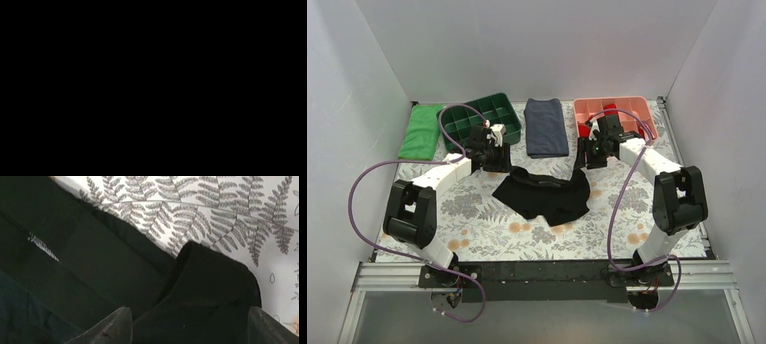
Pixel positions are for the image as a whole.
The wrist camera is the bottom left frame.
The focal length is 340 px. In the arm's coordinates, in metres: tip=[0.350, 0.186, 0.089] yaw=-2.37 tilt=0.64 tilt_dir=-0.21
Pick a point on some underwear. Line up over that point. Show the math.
Underwear: pixel (201, 329)
Going straight down, the gripper lands at: (210, 292)
Gap right in the picture ≈ -0.014 m
Gap up in the picture ≈ -0.036 m
Picture right, in the arm's axes = (cos(yaw), sin(yaw)) = (cos(-2.37), sin(-2.37)) = (-0.717, -0.697)
Picture up, in the arm's axes = (-sin(yaw), cos(yaw)) = (0.697, -0.717)
Move = gap right × picture right + gap up × picture up = -0.014 × (-0.717, -0.697) + (-0.036) × (0.697, -0.717) = (-0.015, 0.036) m
New position = tip + move = (0.350, 0.186) + (-0.015, 0.036) = (0.335, 0.222) m
Length of the move = √((-0.015)² + 0.036²) = 0.039 m
Lined up before moving (within 0.02 m)? 0.039 ≥ 0.02, so no
